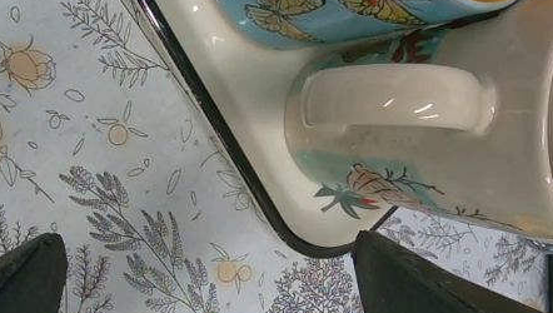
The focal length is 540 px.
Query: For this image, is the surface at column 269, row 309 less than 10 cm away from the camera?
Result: No
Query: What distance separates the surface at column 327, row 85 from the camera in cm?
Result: Approx. 17.6 cm
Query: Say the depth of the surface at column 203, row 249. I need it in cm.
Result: Approx. 26.4 cm
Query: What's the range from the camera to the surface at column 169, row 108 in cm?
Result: Approx. 25.0 cm
